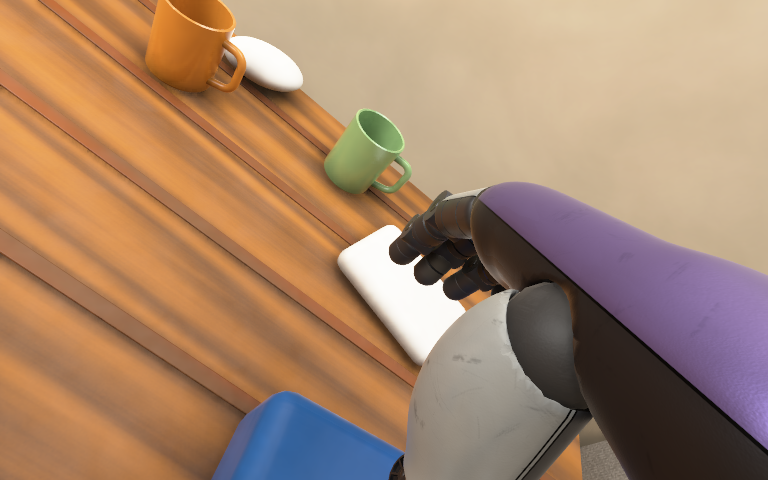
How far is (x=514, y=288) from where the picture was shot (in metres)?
0.157

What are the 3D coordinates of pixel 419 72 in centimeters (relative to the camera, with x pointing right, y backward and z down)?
(7.8, -90.7, -36.8)

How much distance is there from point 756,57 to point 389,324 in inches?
31.69

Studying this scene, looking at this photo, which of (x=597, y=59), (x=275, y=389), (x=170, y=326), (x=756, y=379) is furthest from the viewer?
(x=597, y=59)

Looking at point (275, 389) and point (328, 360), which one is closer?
point (275, 389)

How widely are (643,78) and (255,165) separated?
2.438ft

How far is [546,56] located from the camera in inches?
32.23

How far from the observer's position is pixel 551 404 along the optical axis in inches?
4.60

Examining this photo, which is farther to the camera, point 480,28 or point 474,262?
point 480,28

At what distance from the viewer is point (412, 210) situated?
2.316 ft

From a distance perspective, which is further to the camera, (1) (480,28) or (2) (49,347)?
(1) (480,28)

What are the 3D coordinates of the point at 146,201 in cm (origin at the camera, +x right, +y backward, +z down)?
(-24.5, -42.6, -4.0)

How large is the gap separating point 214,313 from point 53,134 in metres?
0.238

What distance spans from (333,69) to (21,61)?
0.626 m

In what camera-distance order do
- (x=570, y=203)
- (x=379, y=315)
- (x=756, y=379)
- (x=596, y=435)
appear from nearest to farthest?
1. (x=756, y=379)
2. (x=570, y=203)
3. (x=379, y=315)
4. (x=596, y=435)

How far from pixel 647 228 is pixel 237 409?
96.8cm

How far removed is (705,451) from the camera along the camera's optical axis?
7.4 centimetres

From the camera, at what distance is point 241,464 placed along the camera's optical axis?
27.4 cm

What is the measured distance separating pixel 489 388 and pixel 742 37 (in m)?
0.925

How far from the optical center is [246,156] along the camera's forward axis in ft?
1.773

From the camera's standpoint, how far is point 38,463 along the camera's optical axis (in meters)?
0.275

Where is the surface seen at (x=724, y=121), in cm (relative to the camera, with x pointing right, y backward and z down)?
(65.5, -79.5, -22.8)

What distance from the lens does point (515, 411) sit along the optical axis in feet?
0.393
